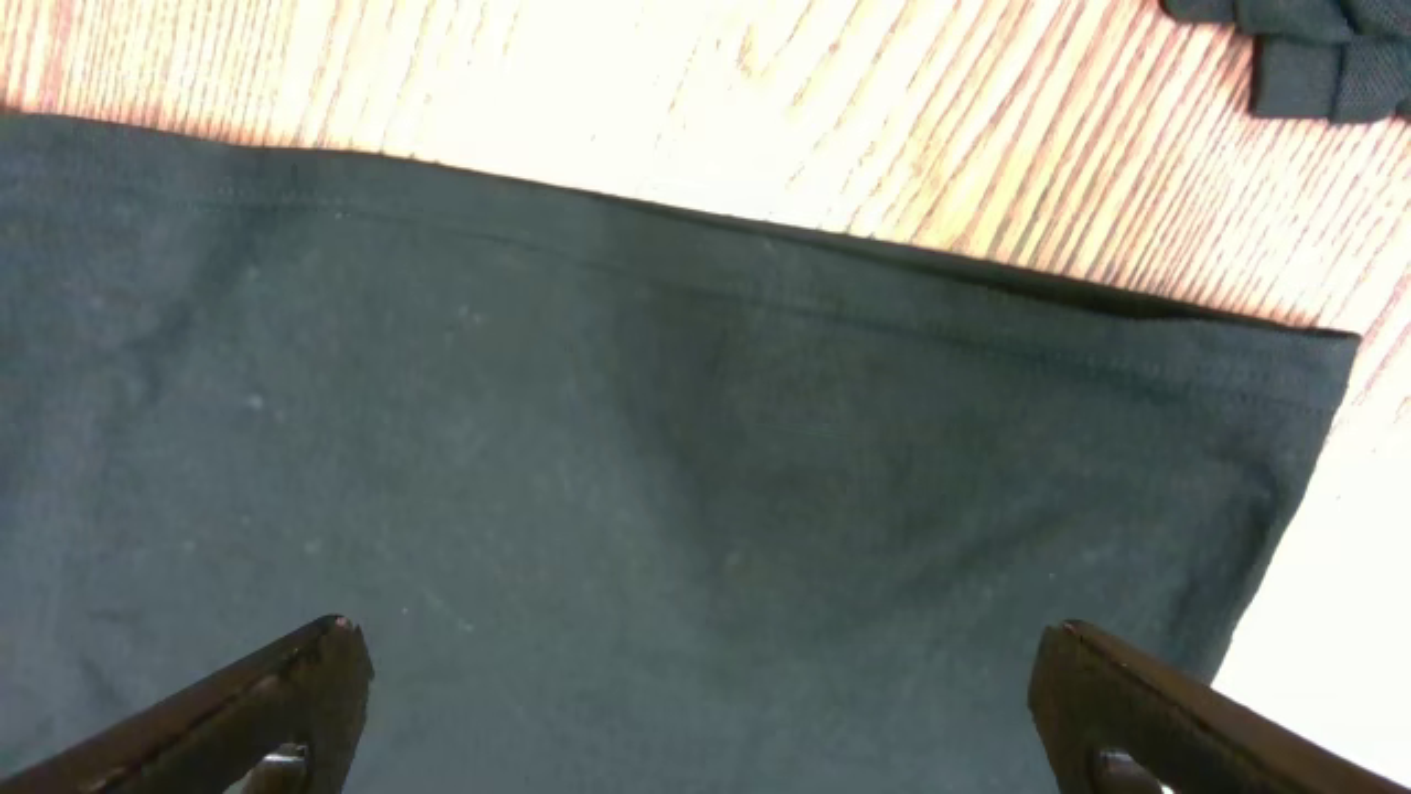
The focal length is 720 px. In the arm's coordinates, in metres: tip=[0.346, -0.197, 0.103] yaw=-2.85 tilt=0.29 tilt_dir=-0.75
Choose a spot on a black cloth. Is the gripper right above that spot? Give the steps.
Black cloth: at (702, 473)
Where the gripper would land: (761, 450)
Gap right in the image: about -0.017 m
Gap up in the image: about -0.007 m
Image right, in the arm's axes = (cos(yaw), sin(yaw)) = (cos(-2.85), sin(-2.85)) = (-0.958, -0.287)
Image up, in the arm's axes = (-sin(yaw), cos(yaw)) = (0.287, -0.958)
Move = gap right * image right + gap up * image up = -0.017 * (-0.958, -0.287) + (-0.007) * (0.287, -0.958) = (0.014, 0.012) m
Goal = tip + move = (0.346, -0.197) + (0.014, 0.012) = (0.360, -0.185) m
Length of the move = sqrt(0.014^2 + 0.012^2) = 0.018 m
Lined up (within 0.02 m)? 0.018 < 0.02, so yes
